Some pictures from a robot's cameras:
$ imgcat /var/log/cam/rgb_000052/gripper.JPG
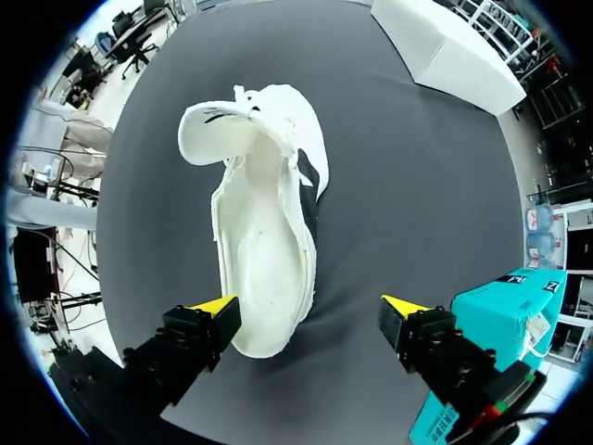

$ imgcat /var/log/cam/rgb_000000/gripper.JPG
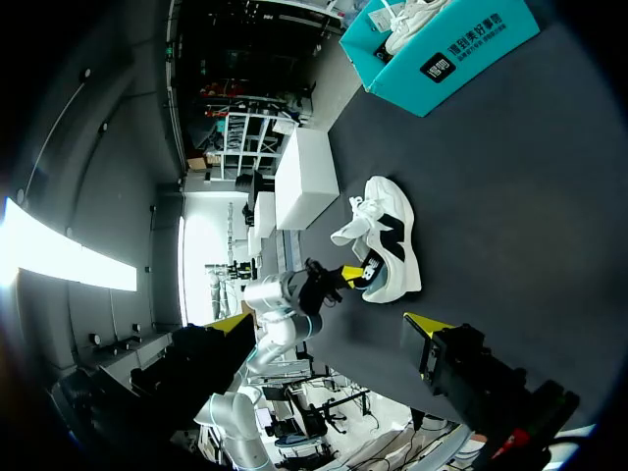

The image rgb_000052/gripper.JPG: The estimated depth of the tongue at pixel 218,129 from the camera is 4.0 inches.
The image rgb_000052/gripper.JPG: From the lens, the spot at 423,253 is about 9.4 inches away.
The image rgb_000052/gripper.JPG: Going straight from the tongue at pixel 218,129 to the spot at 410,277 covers 10.6 inches.
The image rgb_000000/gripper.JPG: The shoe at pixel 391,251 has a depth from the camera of 15.3 inches.
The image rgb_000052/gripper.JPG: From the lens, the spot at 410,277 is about 9.3 inches away.
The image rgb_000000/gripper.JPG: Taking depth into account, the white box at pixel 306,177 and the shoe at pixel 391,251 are 16.1 inches apart.
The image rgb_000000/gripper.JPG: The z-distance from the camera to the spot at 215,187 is 177.4 inches.
